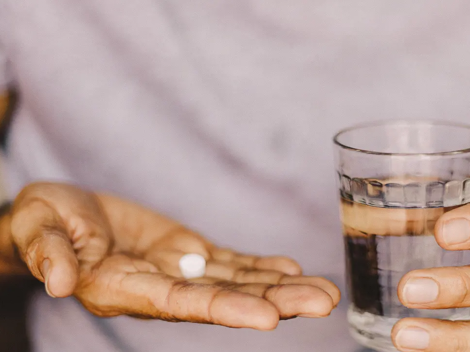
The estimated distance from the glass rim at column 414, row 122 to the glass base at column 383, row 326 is 9 cm.
